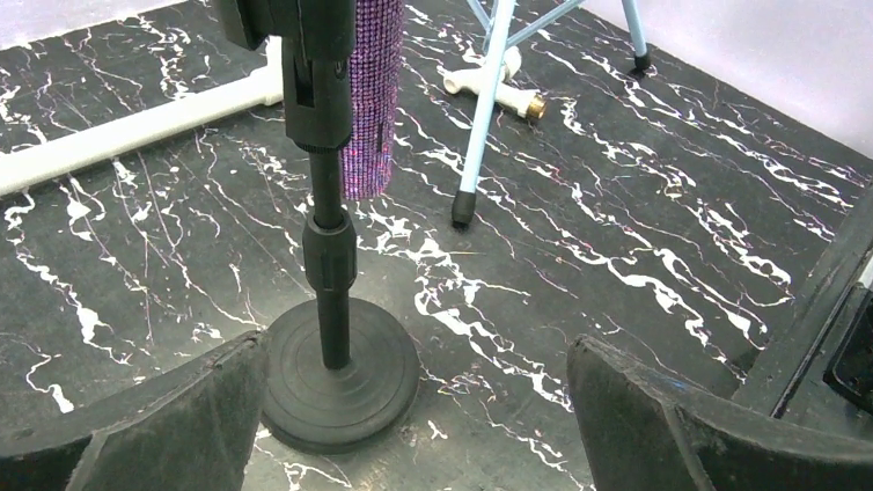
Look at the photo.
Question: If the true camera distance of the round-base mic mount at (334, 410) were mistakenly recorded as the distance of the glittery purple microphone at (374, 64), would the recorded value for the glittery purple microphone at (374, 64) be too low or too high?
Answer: too high

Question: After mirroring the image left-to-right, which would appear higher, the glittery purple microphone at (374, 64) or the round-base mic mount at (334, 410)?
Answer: the glittery purple microphone

